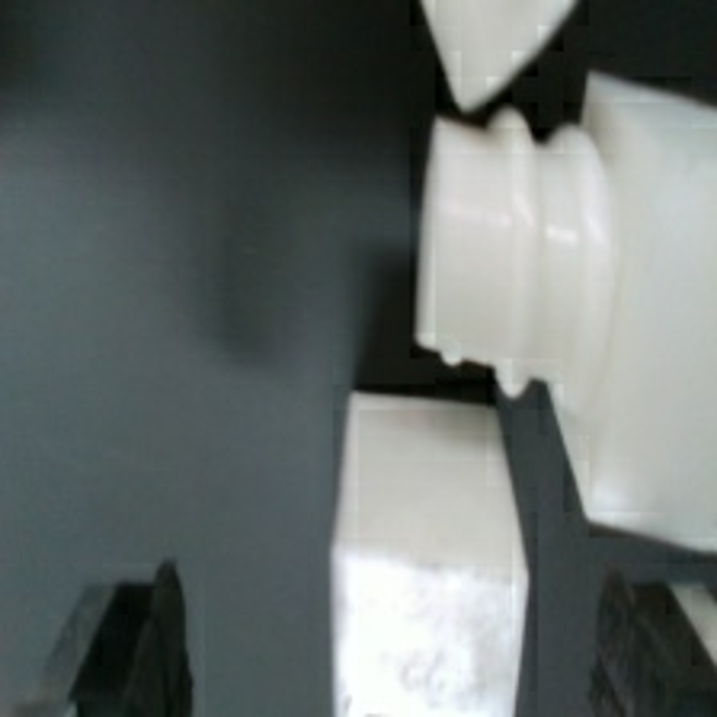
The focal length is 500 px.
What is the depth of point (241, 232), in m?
0.099
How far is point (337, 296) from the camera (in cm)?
10.1
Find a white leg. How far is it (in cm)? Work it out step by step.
Position in the image: (433, 561)
Endpoints: (334, 555), (523, 555)
Span in pixels = 523 - 334 = 189 px
Physical span ~ 3.0 cm
Distance from the camera = focal length * physical span / span in pixels = 500 * 3.0 / 189 = 7.9 cm
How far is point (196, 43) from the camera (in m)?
0.090
